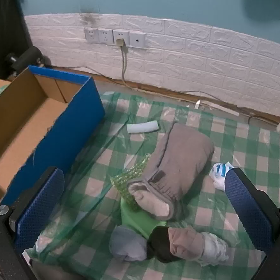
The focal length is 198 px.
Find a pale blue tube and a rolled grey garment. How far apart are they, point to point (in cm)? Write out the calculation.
Pale blue tube: at (142, 127), depth: about 42.3 cm
Rolled grey garment: at (177, 163), depth: about 33.2 cm
Offset in the image plane: about 8.4 cm
Depth offset = 42.3 - 33.2 = 9.1 cm
Total distance = sqrt(offset in the image plane^2 + depth offset^2) = sqrt(8.4^2 + 9.1^2) = 12.4 cm
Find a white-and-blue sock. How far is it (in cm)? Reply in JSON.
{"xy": [220, 171], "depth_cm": 32.5}
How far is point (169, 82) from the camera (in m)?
0.980
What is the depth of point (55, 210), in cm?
30.0
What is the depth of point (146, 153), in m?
0.400
